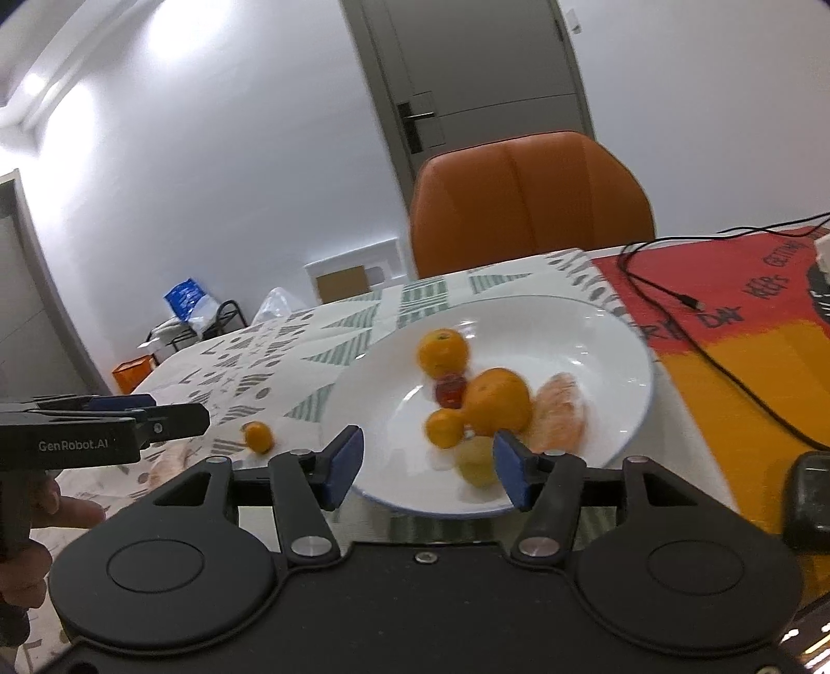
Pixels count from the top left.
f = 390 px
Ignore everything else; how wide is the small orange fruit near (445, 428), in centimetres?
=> about 2.3 centimetres
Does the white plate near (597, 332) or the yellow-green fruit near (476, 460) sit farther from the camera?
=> the white plate
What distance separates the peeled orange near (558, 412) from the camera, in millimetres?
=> about 199 millimetres
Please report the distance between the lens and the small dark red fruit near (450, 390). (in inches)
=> about 10.0 inches
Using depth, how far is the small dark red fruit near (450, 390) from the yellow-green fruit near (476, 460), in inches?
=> about 2.8 inches
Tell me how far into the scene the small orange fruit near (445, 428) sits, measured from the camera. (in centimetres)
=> about 22.2 centimetres
